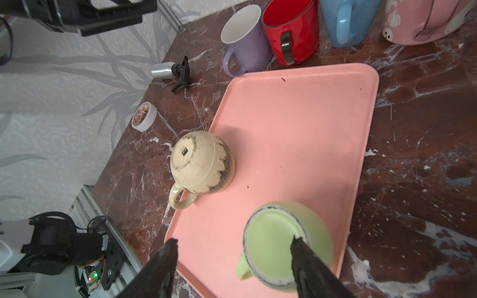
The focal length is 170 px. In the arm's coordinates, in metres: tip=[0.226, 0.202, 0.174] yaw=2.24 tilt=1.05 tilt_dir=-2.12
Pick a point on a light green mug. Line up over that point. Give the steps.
Light green mug: at (282, 219)
Where the gripper would land: (267, 245)
Error right in the image ≈ 0.016 m
Error up in the image ≈ 0.018 m
Image right, in the arm's axes = (cos(yaw), sin(yaw)) = (cos(2.24), sin(2.24)) = (-0.620, 0.784)
Image up, in the arm's axes = (-sin(yaw), cos(yaw)) = (-0.784, -0.620)
Move = error right * image right + error up * image up = 0.016 * (-0.620, 0.784) + 0.018 * (-0.784, -0.620) = (-0.024, 0.001) m
Target = tip + move = (0.226, 0.202) + (-0.024, 0.001) = (0.202, 0.203) m
Distance to move = sqrt((-0.024)^2 + 0.001^2) = 0.024 m
Lined up already (within 0.02 m)? 0.024 >= 0.02, so no
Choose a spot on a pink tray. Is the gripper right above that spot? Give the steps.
Pink tray: at (292, 122)
Where the gripper would land: (267, 245)
Error right in the image ≈ 0.027 m
Error up in the image ≈ 0.171 m
Image right, in the arm's axes = (cos(yaw), sin(yaw)) = (cos(2.24), sin(2.24)) = (-0.620, 0.784)
Image up, in the arm's axes = (-sin(yaw), cos(yaw)) = (-0.784, -0.620)
Move = error right * image right + error up * image up = 0.027 * (-0.620, 0.784) + 0.171 * (-0.784, -0.620) = (-0.151, -0.085) m
Target = tip + move = (0.226, 0.202) + (-0.151, -0.085) = (0.075, 0.117) m
Distance to move = sqrt((-0.151)^2 + (-0.085)^2) = 0.173 m
Lined up (within 0.02 m)? 0.173 >= 0.02, so no
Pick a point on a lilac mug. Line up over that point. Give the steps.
Lilac mug: at (244, 37)
Where the gripper would land: (267, 245)
Error right in the image ≈ -0.014 m
Error up in the image ≈ 0.311 m
Image right, in the arm's axes = (cos(yaw), sin(yaw)) = (cos(2.24), sin(2.24)) = (-0.620, 0.784)
Image up, in the arm's axes = (-sin(yaw), cos(yaw)) = (-0.784, -0.620)
Move = error right * image right + error up * image up = -0.014 * (-0.620, 0.784) + 0.311 * (-0.784, -0.620) = (-0.235, -0.204) m
Target = tip + move = (0.226, 0.202) + (-0.235, -0.204) = (-0.009, -0.002) m
Distance to move = sqrt((-0.235)^2 + (-0.204)^2) = 0.311 m
Lined up already (within 0.02 m)? 0.311 >= 0.02, so no
